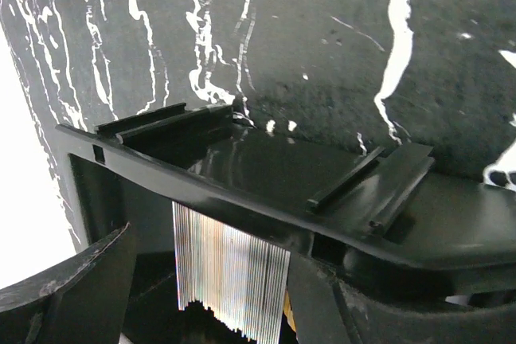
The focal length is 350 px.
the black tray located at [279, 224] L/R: right
